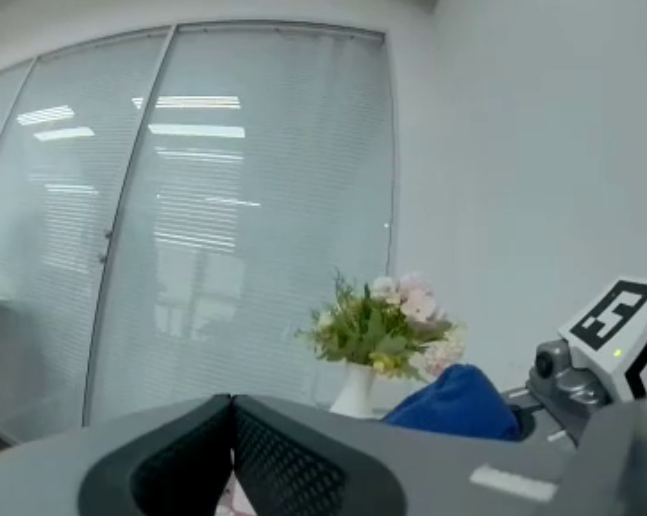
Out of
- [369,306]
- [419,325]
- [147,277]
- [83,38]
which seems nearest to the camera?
[419,325]

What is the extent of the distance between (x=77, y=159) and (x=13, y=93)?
3.644 ft

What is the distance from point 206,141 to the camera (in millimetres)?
1006

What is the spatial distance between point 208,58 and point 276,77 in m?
0.381

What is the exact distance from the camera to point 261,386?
2.902ft

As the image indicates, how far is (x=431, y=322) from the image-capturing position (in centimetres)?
37.6

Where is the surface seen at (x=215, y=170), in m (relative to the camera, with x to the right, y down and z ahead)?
(-0.413, -0.359, 0.990)

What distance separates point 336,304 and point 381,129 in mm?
949

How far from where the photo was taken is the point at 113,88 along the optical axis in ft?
3.234

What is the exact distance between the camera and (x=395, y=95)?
45.34 inches

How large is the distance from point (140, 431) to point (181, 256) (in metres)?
0.975

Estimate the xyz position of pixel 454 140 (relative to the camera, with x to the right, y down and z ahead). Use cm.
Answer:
(58.0, -49.1, 114.0)

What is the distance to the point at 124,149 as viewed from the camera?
3.076 feet

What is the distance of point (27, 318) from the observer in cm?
73.1

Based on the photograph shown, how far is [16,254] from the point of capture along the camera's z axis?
0.764 metres

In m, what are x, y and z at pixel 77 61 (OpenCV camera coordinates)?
(-1.377, -1.281, 0.985)

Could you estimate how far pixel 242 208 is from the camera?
3.216 ft

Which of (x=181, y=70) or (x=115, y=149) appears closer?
(x=115, y=149)

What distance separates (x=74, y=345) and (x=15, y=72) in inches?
85.41

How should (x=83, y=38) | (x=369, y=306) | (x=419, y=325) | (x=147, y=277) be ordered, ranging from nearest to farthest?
(x=419, y=325)
(x=369, y=306)
(x=147, y=277)
(x=83, y=38)

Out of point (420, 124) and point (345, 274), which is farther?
point (420, 124)

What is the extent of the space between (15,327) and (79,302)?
0.470m

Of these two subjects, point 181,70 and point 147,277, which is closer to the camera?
point 147,277
